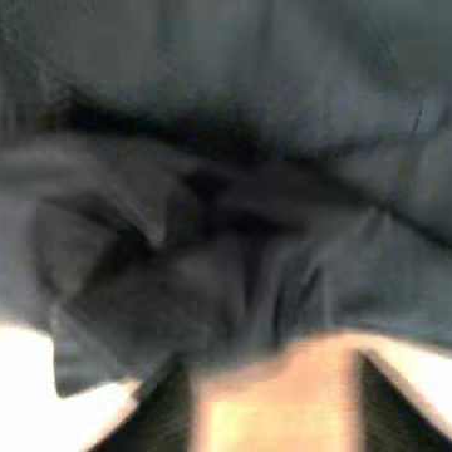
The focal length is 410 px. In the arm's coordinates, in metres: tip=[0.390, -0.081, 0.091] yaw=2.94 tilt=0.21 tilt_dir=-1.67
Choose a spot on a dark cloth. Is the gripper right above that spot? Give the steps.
Dark cloth: at (247, 175)
Going straight down, the gripper lands at: (280, 254)
Offset right in the image ~ -0.014 m
Offset up in the image ~ 0.035 m
Image right, in the arm's axes = (cos(yaw), sin(yaw)) = (cos(2.94), sin(2.94)) = (-0.980, 0.200)
Image up, in the arm's axes = (-sin(yaw), cos(yaw)) = (-0.200, -0.980)
Move = offset right * image right + offset up * image up = -0.014 * (-0.980, 0.200) + 0.035 * (-0.200, -0.980) = (0.007, -0.037) m
Goal = tip + move = (0.390, -0.081) + (0.007, -0.037) = (0.397, -0.118) m
Length of the move = sqrt(0.007**2 + (-0.037)**2) = 0.038 m
Lined up (within 0.02 m)? 0.038 >= 0.02, so no
